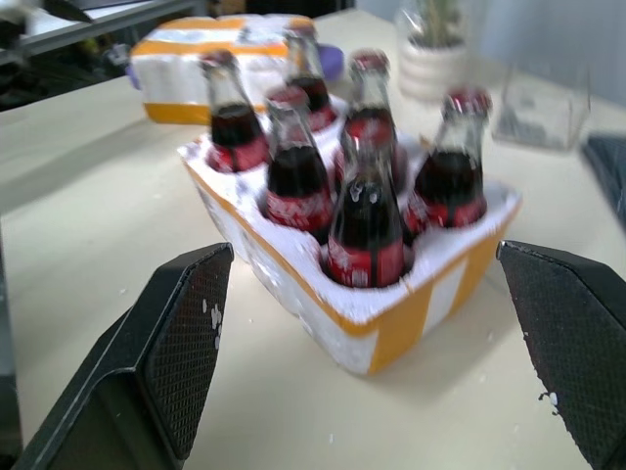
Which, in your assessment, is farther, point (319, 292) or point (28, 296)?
point (28, 296)

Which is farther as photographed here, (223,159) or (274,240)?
(223,159)

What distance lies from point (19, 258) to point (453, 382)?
18.56 inches

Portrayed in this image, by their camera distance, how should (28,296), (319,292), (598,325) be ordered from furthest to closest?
(28,296) > (319,292) > (598,325)

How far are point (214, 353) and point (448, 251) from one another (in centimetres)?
19.6

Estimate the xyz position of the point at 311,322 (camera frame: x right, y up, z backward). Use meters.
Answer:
(0.003, -0.064, -0.282)

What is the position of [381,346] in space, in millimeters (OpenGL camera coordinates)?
(49, -74, -255)

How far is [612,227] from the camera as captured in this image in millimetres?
385

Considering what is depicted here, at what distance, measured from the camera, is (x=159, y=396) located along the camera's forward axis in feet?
0.201

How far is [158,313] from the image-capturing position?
6.5 cm

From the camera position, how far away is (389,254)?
0.233 metres

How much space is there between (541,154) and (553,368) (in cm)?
48.6

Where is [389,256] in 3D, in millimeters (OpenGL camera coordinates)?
(49, -13, -233)

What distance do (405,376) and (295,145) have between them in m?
0.197

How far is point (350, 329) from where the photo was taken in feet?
0.739

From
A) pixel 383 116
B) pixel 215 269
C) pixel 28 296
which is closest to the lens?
pixel 215 269

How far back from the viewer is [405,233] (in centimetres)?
28.5

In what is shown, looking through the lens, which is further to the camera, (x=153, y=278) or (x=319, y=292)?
(x=319, y=292)

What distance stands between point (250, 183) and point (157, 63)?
1.056 feet

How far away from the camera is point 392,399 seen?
11.52 inches

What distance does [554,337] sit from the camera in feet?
0.255

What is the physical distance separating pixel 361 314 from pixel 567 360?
149 mm

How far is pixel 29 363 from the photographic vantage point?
345 millimetres
